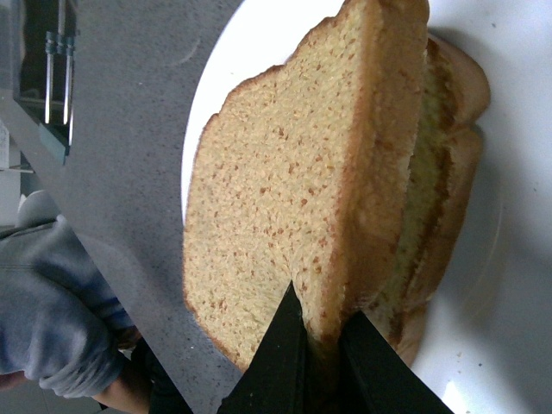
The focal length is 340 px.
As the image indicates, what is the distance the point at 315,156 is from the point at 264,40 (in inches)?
5.12

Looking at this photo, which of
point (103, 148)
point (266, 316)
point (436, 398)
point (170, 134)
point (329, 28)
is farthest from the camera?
point (103, 148)

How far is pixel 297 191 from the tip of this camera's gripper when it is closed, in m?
0.03

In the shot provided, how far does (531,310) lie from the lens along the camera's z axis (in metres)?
0.10

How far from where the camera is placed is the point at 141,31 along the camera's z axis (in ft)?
1.11

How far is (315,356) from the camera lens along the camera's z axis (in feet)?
0.25

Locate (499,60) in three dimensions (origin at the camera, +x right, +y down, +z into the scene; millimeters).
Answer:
(70, -48, 107)

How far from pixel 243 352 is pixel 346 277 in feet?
0.25

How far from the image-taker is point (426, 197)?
4.06 inches

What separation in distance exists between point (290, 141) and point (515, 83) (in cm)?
7.1

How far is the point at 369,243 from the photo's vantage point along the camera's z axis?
74mm

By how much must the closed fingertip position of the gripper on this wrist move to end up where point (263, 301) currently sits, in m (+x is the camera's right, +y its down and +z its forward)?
(-0.012, 0.009, 0.020)

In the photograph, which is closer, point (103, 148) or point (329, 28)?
point (329, 28)

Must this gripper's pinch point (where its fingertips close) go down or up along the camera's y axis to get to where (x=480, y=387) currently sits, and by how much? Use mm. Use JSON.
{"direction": "down", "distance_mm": 38}

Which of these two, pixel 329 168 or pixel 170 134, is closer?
pixel 329 168

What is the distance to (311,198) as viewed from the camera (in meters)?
0.09

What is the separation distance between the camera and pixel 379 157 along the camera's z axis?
7.3 centimetres

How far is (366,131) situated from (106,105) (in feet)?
1.45

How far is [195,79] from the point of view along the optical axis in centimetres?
26.5

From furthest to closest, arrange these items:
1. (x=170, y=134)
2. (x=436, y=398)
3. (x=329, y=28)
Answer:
(x=170, y=134) → (x=329, y=28) → (x=436, y=398)

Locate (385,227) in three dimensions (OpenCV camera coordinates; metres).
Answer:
(0.024, 0.003, 0.075)

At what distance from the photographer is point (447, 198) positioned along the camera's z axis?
0.335 ft

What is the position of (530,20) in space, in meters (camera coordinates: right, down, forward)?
(0.075, -0.057, 0.101)

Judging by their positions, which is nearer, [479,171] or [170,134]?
[479,171]

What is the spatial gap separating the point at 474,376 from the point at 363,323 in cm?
7.2

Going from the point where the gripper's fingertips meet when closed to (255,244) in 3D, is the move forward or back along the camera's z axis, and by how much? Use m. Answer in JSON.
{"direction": "forward", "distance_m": 0.028}
